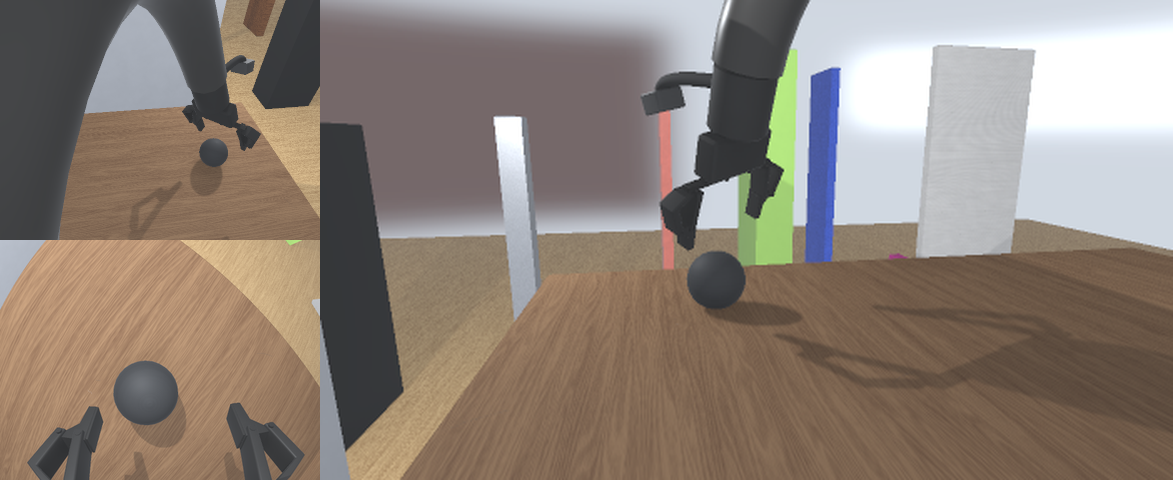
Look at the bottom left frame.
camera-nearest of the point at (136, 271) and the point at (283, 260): The point at (136, 271)
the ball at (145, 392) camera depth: 16 cm
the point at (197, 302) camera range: 22 cm
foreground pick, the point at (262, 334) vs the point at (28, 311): The point at (28, 311)
